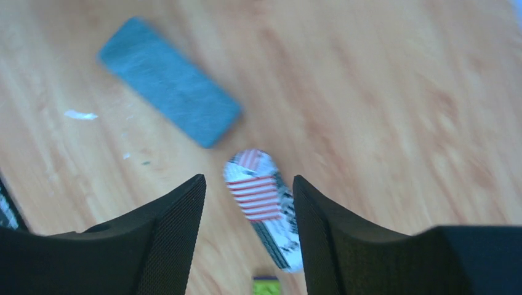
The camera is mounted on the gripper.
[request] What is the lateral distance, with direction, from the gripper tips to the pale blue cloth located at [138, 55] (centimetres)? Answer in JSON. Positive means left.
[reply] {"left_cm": 12.7}
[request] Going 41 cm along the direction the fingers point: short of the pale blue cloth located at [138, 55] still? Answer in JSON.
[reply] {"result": false}
